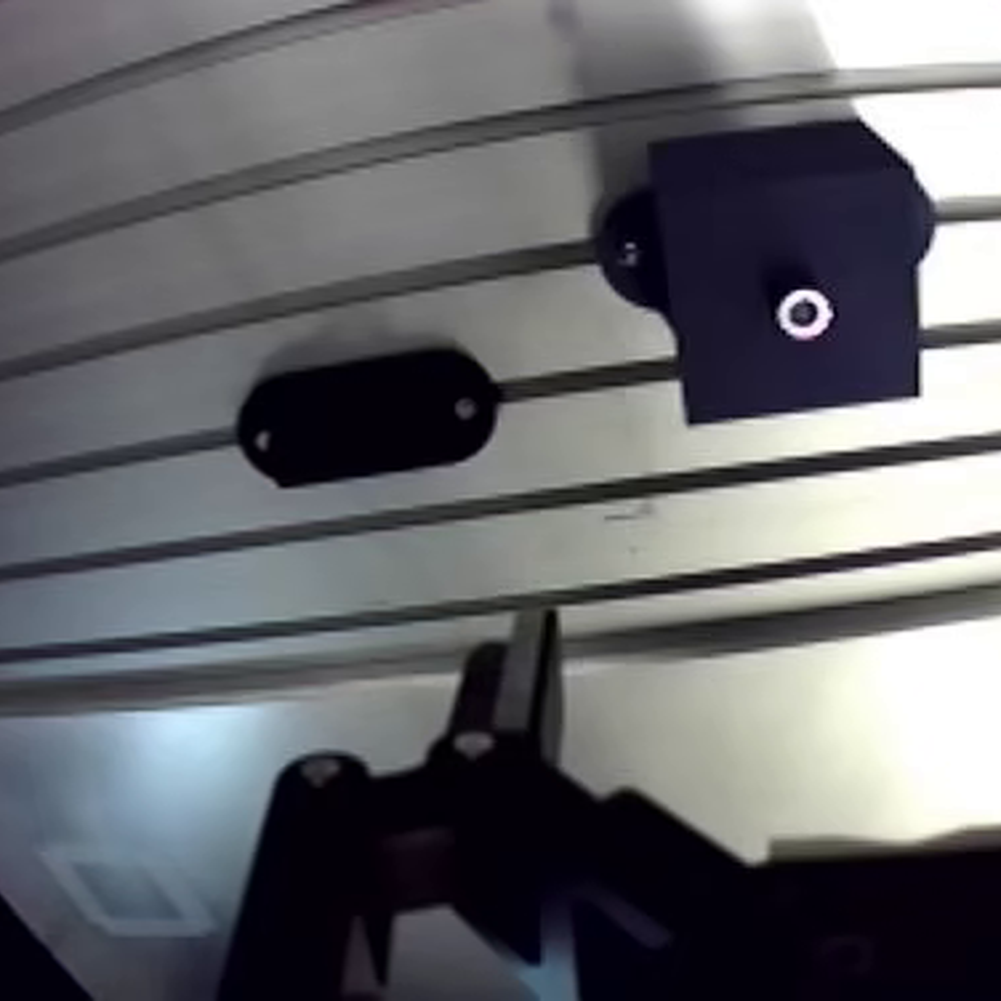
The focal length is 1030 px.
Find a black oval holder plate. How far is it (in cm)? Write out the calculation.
Pixel: (379, 416)
Endpoints: (360, 362), (378, 475)
Span in the image = sqrt((378 - 360)**2 + (475 - 362)**2) = 114 px
Physical span ~ 4.3 cm
Depth = focal length * physical span / span in the image = 1030 * 4.3 / 114 = 38.9 cm
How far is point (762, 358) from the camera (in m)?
0.30
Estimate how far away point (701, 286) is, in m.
0.29
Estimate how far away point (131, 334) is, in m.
0.37
